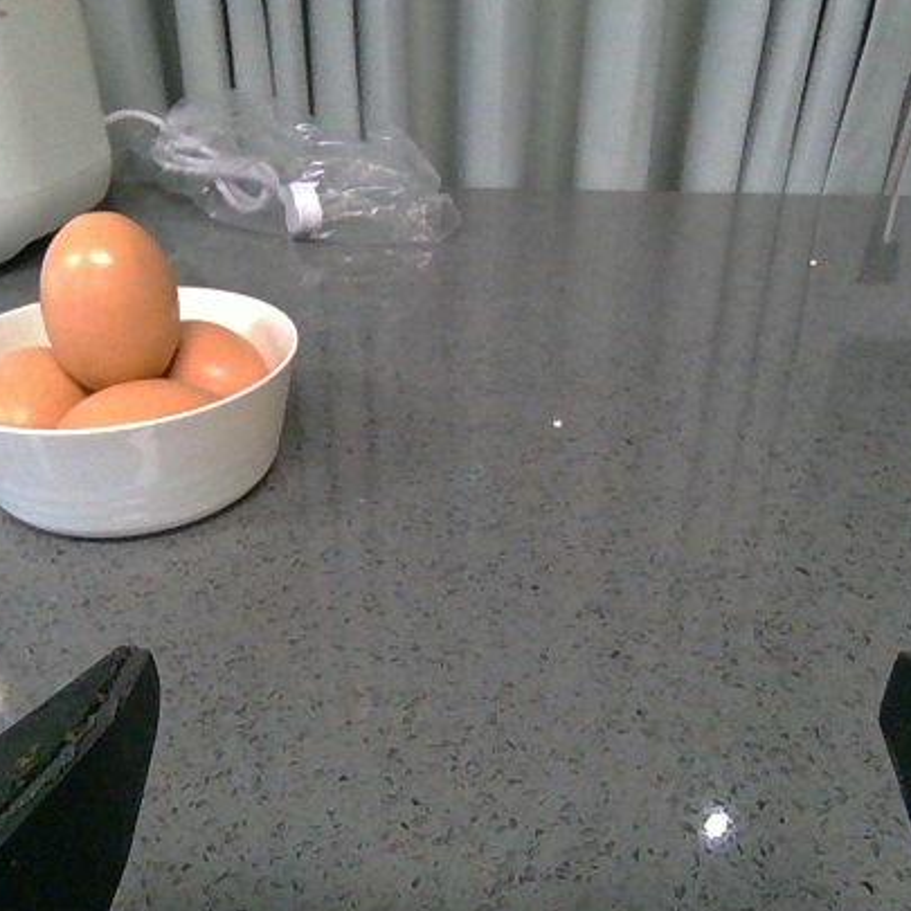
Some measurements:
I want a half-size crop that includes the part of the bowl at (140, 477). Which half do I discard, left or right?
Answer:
right
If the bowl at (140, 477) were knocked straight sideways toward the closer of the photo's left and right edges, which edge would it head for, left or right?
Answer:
left
